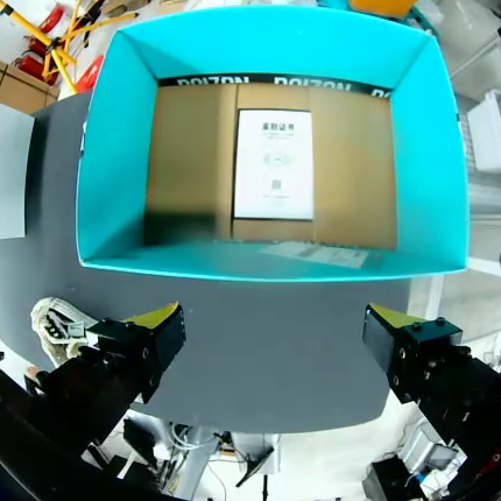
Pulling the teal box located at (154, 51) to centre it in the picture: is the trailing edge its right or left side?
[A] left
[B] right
[A]
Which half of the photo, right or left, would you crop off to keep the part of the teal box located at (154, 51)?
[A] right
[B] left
[A]
